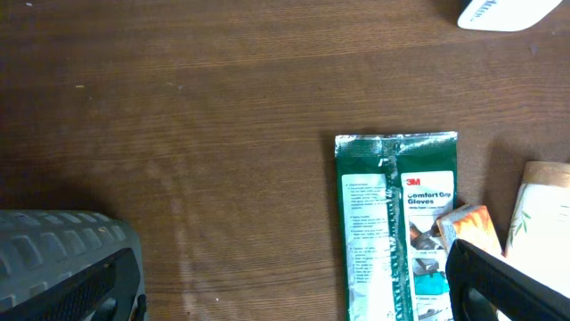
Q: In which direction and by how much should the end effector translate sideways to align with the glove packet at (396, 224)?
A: Right: 124 mm
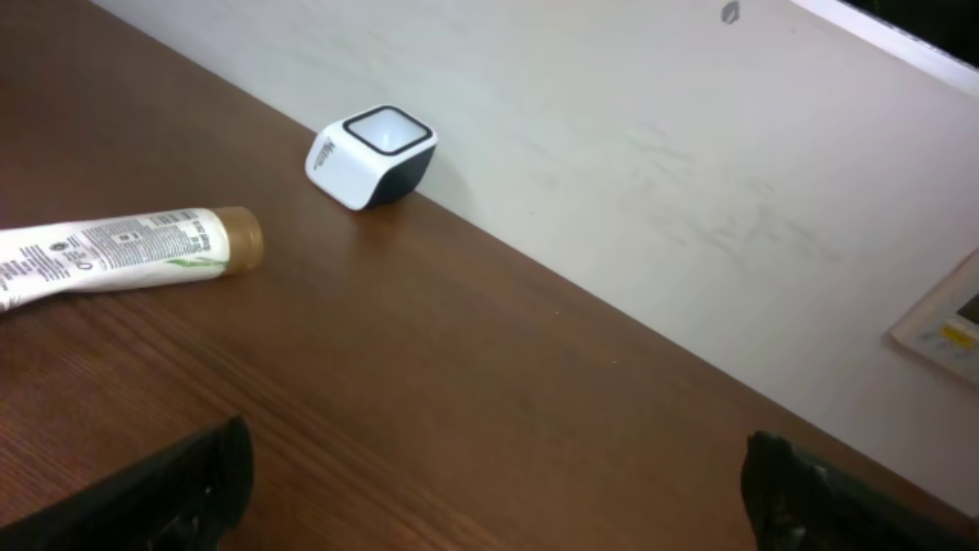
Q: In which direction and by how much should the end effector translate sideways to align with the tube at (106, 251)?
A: Left: 213 mm
